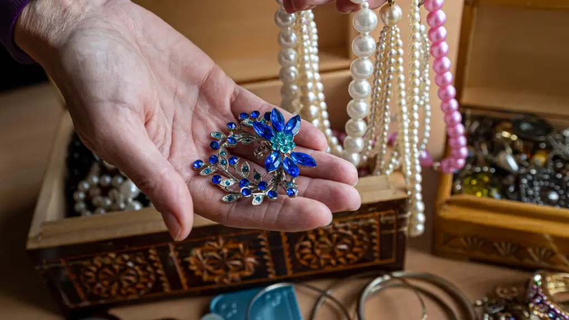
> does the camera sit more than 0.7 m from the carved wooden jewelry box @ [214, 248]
No
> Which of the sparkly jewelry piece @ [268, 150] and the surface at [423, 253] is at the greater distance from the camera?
The surface at [423, 253]
